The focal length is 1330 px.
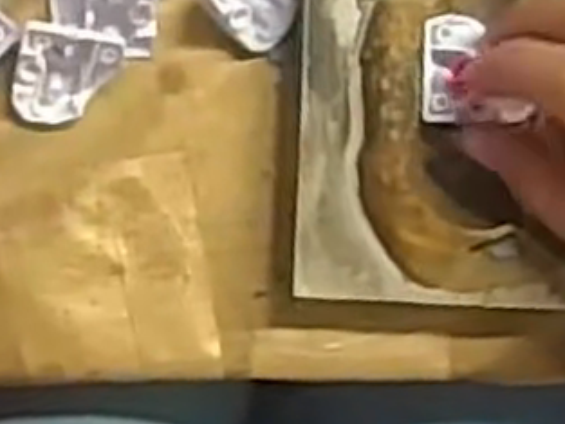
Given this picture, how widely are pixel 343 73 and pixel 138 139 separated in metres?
0.07

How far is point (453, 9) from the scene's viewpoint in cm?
38.2

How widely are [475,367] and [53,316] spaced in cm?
12.8

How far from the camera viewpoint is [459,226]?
383 millimetres

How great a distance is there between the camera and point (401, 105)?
37.6 cm

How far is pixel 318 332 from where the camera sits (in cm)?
40.5

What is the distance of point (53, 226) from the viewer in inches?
15.34

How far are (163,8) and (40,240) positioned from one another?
0.260 ft

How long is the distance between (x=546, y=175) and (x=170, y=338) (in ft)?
0.40

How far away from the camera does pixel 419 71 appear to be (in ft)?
1.23

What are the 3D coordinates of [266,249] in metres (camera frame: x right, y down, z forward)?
(-0.005, 0.011, 0.405)

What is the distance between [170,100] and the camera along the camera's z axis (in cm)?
39.8

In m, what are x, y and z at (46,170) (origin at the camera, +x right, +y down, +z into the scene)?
(-0.070, -0.012, 0.389)

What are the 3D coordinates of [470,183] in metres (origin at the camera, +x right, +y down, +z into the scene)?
(0.054, -0.008, 0.387)

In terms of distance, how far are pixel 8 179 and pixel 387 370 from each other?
128 mm

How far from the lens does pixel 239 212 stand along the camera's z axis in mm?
402

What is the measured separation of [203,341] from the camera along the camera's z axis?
40.1 centimetres

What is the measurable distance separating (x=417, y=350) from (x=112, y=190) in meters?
0.10
